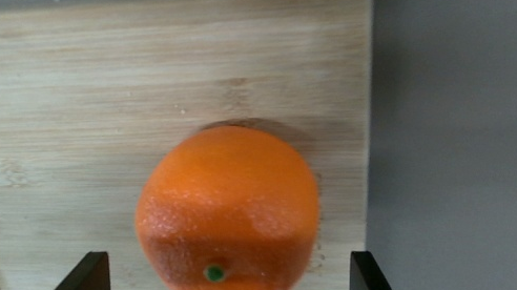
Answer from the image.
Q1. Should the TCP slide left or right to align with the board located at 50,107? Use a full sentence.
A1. The lateral correction needed for the board located at 50,107 is to the left.

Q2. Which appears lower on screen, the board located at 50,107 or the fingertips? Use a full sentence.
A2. The fingertips are lower in the image.

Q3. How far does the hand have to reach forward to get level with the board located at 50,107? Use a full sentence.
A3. The board located at 50,107 lies ahead of the gripper tips, along the gripper axis, by 2.9 cm.

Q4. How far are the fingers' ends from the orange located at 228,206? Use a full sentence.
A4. The orange located at 228,206 lies roughly 3.6 cm from the fingertips.

